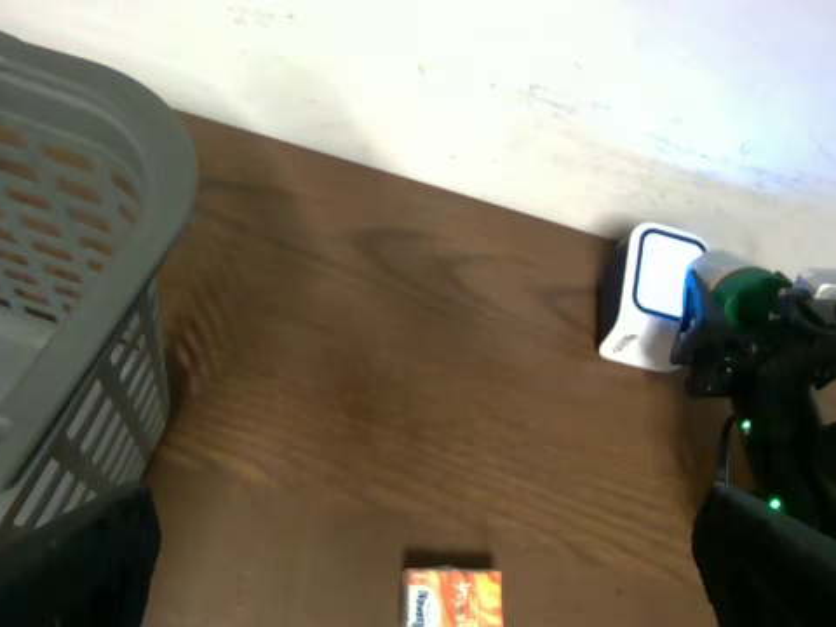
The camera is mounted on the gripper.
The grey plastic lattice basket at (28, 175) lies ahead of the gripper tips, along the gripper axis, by 245 millimeters.
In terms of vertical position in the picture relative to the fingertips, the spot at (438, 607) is further down.
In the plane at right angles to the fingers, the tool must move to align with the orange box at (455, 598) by 24 millimeters right and 288 millimeters down.
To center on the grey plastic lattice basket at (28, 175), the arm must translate left.
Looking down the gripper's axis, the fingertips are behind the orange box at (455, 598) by 202 millimeters.
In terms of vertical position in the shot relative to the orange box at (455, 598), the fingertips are further up.
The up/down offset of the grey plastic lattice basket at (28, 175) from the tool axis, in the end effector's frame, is 4 millimeters up.
